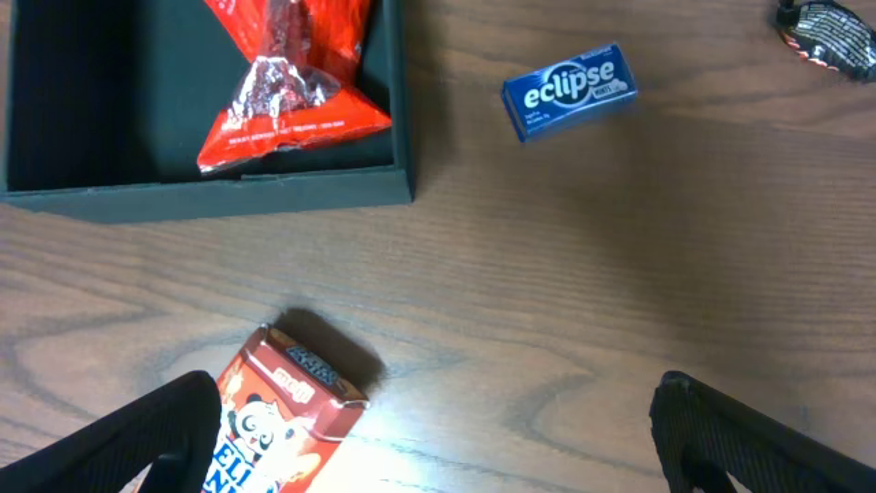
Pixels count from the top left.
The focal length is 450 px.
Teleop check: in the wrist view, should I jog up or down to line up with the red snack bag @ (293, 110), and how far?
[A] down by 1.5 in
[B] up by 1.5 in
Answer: B
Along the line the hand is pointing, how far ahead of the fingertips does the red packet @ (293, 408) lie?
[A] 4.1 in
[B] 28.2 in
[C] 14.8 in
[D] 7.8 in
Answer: A
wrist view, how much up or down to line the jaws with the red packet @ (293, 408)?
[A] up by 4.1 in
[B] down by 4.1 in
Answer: B
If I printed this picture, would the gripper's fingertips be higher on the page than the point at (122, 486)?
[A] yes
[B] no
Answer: A
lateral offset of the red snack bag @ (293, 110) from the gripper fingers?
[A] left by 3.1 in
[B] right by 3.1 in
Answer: A
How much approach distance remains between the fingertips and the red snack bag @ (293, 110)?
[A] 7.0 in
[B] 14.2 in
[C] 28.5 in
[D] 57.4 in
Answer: A
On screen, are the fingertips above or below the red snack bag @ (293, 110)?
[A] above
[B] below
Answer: B
